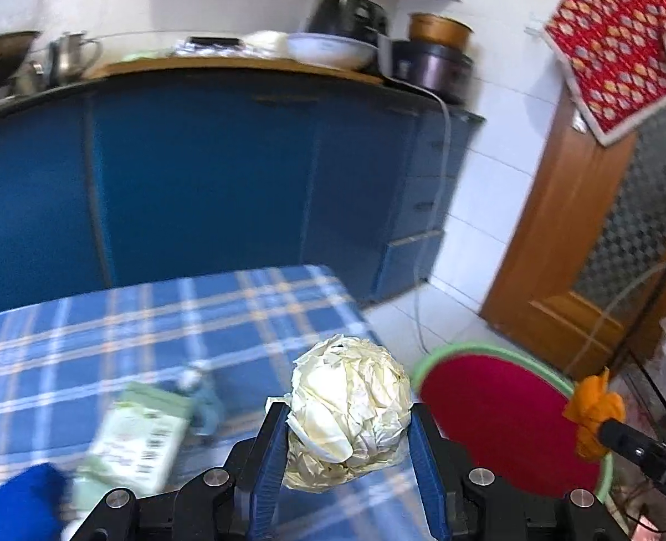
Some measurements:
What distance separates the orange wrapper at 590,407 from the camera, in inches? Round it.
7 in.

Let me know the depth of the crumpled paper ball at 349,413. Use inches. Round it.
4 in.

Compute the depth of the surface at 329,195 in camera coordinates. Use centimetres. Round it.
84 cm.

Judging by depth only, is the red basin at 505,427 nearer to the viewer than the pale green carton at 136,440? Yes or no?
No.

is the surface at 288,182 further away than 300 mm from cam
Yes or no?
Yes.

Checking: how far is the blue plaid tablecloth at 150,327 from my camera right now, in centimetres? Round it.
29 cm.

